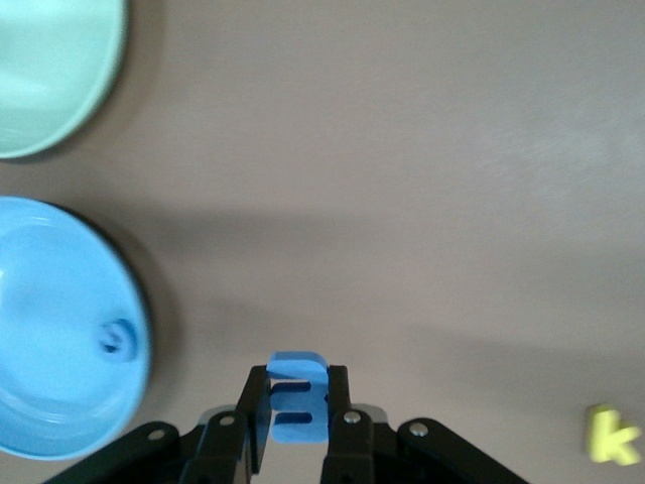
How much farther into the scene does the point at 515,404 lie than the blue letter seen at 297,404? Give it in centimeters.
10.0 cm
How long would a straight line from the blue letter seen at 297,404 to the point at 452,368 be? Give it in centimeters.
14.1 cm
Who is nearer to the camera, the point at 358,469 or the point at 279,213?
the point at 358,469
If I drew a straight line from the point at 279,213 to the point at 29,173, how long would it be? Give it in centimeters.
19.4 cm
